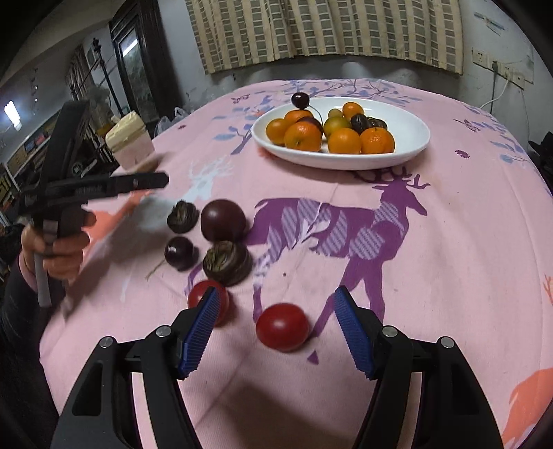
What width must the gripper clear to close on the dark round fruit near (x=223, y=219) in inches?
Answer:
Around 1.5 in, I'd say.
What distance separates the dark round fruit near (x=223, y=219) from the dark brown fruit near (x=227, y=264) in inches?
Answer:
Around 1.5 in, point to point.
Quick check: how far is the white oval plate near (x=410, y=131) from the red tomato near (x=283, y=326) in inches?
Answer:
roughly 12.0 in
